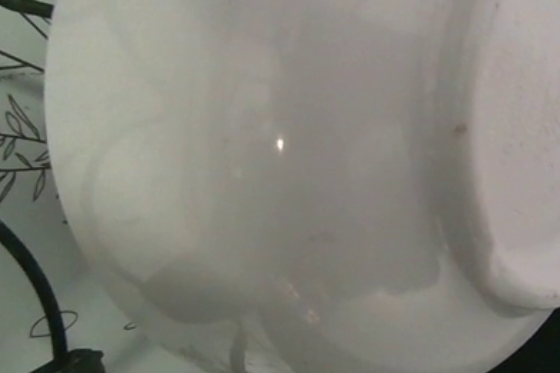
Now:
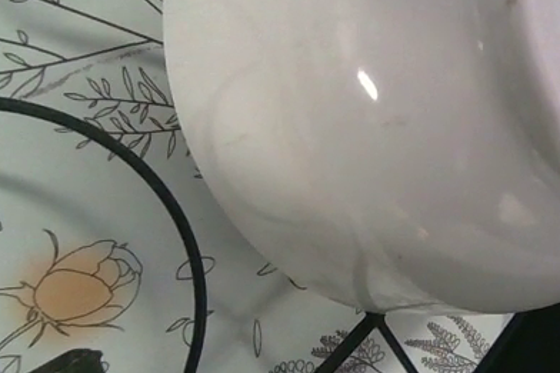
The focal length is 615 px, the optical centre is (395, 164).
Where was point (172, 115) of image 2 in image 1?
[43, 152]
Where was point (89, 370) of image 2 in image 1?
on the gripper
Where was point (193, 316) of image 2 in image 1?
out of view
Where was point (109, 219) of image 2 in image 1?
out of view
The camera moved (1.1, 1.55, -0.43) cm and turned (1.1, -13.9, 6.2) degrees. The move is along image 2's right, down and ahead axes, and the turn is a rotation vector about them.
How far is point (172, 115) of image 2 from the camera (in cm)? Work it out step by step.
Same point in image 1: (43, 152)
Lens distortion: small
Without the rotation = (43, 152) rotated by (-1.1, 13.9, -6.2) degrees = (221, 191)
Disparity in y = 191 - 115 = 76 px
Pixels from centre = 191 - 164 = 27 px
Depth = (focal length * move down - pixels from centre * move ahead) / disparity = (615 * 1.55 - 27 * (-0.43)) / 76 = (953.25 - (-11.61)) / 76 = 964.86 / 76 = 12.7 cm
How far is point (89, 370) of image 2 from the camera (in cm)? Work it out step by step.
Same point in image 1: it moves with the camera, so can't triangulate
Depth ~ 8.6 cm
